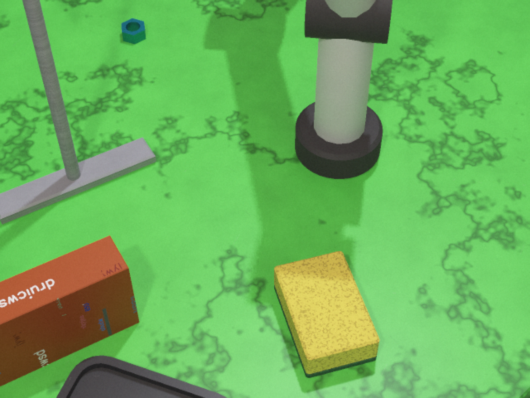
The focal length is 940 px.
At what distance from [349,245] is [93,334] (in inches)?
9.69

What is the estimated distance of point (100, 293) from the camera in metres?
0.76

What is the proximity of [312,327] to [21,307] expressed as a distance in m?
0.23

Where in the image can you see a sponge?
(325, 314)

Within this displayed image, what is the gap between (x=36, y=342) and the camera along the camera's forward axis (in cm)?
75.6

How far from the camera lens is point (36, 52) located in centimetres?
77.9

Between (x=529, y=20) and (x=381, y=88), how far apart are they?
0.688 ft

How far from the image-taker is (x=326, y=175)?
0.91 meters

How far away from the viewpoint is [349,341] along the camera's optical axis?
2.506 feet

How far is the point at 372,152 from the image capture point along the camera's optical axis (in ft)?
2.96

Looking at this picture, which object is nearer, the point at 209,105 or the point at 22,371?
the point at 22,371

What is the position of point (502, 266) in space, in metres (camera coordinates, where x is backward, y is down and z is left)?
(-0.851, 0.061, -0.215)

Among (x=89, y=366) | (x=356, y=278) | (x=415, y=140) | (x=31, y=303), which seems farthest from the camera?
(x=415, y=140)

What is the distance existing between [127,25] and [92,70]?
7.1cm

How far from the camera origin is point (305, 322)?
77.6cm

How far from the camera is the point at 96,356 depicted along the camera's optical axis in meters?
0.78

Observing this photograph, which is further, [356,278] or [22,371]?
[356,278]

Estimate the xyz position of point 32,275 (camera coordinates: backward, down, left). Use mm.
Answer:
(-745, 61, 185)
